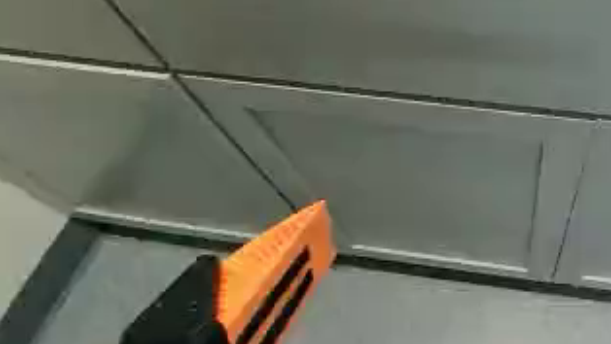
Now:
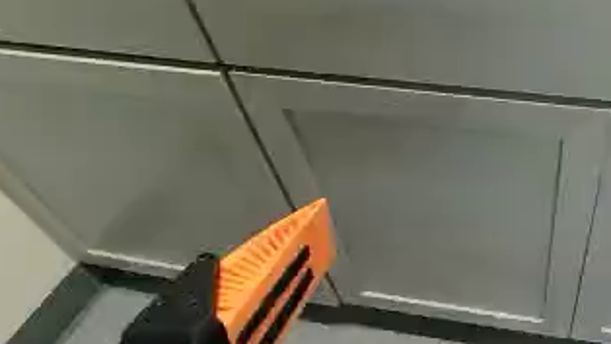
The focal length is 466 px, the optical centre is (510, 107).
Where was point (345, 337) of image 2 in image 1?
[339, 279]
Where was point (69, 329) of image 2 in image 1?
[75, 279]
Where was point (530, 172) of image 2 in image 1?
[509, 163]
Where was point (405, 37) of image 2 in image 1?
[367, 52]
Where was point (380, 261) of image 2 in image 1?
[367, 222]
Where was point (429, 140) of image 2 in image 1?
[404, 137]
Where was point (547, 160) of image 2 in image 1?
[527, 156]
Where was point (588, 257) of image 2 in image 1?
[569, 226]
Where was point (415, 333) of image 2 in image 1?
[407, 274]
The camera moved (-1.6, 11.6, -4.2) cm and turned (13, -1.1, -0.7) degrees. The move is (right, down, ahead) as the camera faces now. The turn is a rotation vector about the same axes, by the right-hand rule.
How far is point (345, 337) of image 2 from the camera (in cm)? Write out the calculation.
Same point in image 1: (339, 279)
Lens distortion: small
With the camera's turn undone = (339, 279) rotated by (-13, 1.1, 0.7) degrees = (326, 408)
Shift in y = 408 − 337 = 71 px
Pixels from centre = 408 − 107 = 301 px
Depth = (focal length × move down − pixels from centre × move ahead) / shift = (466 × 11.6 − 301 × (-4.2)) / 71 = (5405.6 − (-1264.2)) / 71 = 6669.8 / 71 = 93.9 cm
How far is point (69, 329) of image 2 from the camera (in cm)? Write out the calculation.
Same point in image 1: (75, 279)
Lens distortion: too large to triangulate
Depth ≈ 93.3 cm
